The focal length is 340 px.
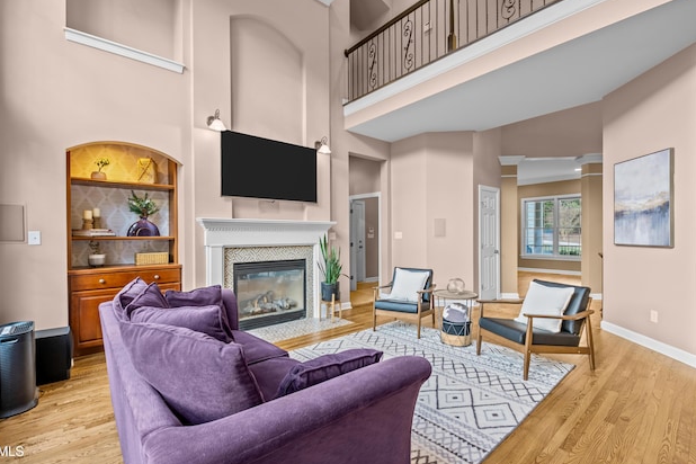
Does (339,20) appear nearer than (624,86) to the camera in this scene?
No

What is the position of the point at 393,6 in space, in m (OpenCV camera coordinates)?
(0.90, -4.46, 6.69)

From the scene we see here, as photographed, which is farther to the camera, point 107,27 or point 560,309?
point 107,27

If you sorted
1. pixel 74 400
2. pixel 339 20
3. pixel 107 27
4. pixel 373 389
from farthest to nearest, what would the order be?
pixel 339 20
pixel 107 27
pixel 74 400
pixel 373 389

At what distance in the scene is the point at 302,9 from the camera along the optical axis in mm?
5021

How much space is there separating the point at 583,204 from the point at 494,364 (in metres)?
5.25

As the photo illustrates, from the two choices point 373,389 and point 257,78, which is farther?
point 257,78

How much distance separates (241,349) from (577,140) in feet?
24.3

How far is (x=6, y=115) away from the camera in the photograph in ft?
9.79

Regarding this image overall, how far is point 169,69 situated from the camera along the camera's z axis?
3837 millimetres

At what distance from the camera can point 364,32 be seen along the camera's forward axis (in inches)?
284

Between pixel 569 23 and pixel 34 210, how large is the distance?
5.11 meters

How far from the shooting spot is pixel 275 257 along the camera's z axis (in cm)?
474

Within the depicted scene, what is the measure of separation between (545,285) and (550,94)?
239cm

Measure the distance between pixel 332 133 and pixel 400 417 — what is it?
15.5 ft

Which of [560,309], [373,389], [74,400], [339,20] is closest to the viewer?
[373,389]

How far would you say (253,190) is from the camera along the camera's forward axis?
14.5ft

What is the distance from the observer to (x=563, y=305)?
3.10m

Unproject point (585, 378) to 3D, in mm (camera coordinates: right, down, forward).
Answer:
(2044, 1267, 2915)

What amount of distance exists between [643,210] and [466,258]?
2.46 metres

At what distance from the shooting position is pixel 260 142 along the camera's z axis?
14.8 ft

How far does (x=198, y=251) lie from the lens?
4.00 meters

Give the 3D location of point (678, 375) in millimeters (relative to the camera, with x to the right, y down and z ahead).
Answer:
(2920, 1267, 2985)
